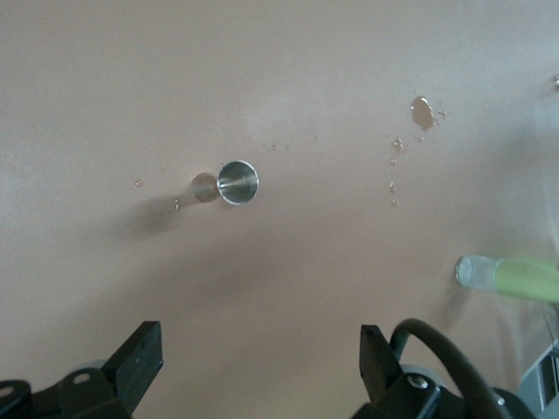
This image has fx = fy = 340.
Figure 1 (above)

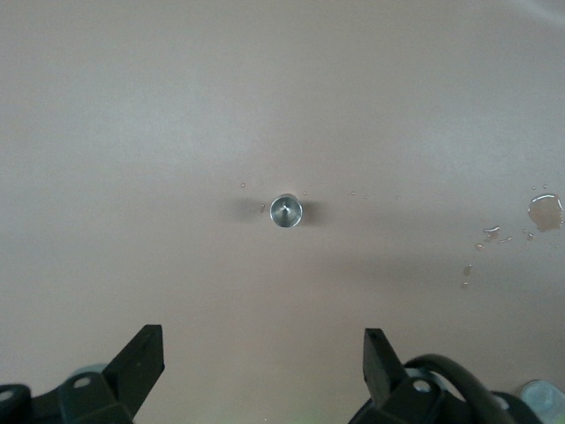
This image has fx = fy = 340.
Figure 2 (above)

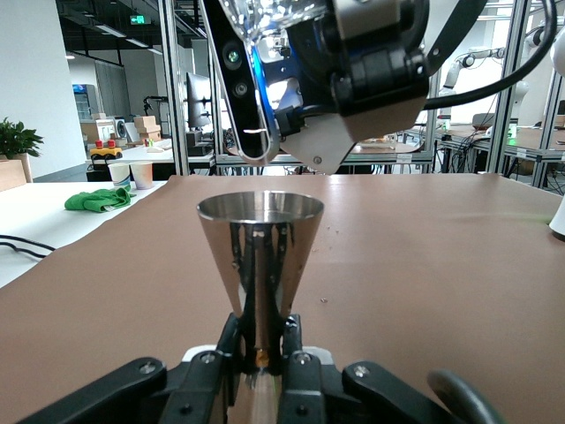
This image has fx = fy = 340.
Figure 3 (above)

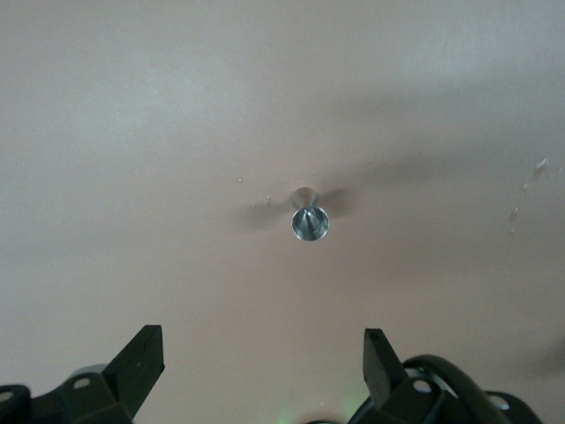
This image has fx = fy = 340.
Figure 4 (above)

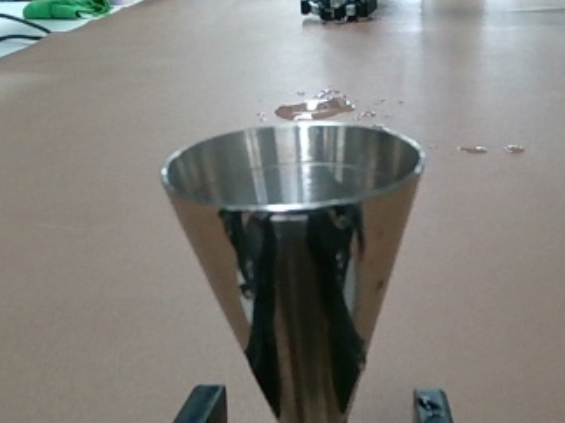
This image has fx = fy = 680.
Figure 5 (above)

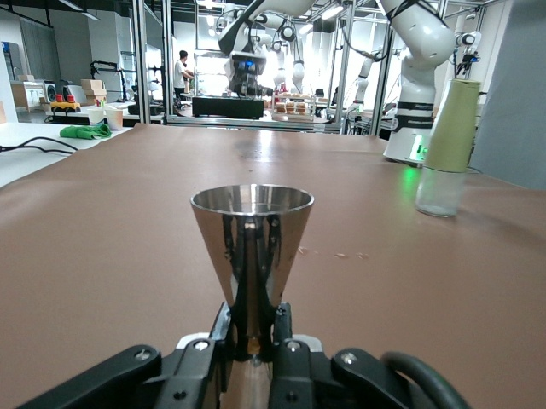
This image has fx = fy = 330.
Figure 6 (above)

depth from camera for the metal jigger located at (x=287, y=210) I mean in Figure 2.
52.9 centimetres.
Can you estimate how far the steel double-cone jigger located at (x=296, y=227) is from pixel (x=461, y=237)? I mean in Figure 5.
26.8 centimetres.
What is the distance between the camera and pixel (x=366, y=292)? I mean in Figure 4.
60.4 centimetres.
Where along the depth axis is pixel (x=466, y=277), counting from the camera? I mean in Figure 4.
59.7 centimetres.
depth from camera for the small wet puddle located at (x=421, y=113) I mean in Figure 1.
68.6 centimetres.
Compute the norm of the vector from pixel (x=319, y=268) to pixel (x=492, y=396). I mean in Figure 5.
15.7 centimetres.
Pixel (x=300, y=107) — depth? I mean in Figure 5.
62.2 centimetres.
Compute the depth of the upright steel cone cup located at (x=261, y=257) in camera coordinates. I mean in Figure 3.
11.3 centimetres.
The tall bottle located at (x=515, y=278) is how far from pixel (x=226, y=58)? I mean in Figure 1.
65.6 centimetres.
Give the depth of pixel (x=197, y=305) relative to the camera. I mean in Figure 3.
44.8 centimetres.
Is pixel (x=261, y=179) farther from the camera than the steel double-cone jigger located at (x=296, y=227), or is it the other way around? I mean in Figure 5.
Pixel (x=261, y=179).
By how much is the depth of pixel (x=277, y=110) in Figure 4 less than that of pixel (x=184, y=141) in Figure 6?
70.2 centimetres.
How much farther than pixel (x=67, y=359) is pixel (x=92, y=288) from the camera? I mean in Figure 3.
14.1 centimetres.
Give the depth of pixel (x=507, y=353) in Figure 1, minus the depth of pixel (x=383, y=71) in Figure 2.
28.0 centimetres.
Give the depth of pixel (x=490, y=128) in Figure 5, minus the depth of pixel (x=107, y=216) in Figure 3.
-34.6 centimetres.
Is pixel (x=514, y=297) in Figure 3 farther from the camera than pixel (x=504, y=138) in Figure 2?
No.
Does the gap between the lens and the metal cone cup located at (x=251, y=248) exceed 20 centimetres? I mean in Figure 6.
No.
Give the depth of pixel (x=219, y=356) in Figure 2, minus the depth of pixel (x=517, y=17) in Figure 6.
-90.7 centimetres.
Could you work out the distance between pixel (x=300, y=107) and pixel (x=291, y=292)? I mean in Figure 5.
52.4 centimetres.
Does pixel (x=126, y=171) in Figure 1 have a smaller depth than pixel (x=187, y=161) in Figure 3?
Yes.
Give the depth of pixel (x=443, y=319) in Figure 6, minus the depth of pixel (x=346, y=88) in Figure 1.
-27.2 centimetres.
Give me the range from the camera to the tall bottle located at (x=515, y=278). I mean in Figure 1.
64.9 centimetres.
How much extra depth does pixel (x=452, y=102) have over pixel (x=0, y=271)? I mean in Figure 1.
37.6 centimetres.
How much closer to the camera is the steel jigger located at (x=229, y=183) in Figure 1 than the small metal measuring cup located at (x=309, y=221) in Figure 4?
7.0 centimetres.
